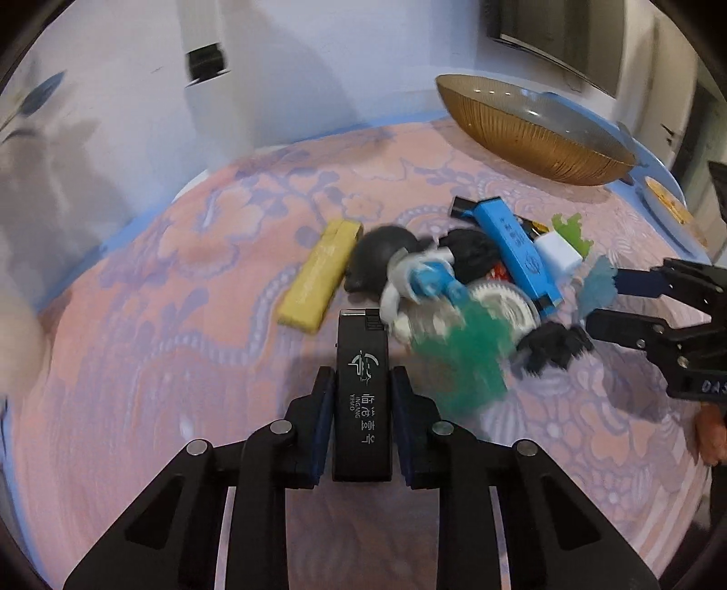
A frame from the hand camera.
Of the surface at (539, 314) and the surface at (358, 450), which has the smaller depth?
The surface at (358, 450)
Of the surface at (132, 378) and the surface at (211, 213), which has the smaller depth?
The surface at (132, 378)
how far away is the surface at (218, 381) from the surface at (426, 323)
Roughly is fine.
11 cm
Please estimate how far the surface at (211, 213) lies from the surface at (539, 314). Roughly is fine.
23 cm
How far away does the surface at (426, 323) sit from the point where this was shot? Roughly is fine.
12 cm
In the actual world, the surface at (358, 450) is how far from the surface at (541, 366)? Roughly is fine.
9 cm
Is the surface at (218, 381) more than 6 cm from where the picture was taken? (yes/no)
Yes
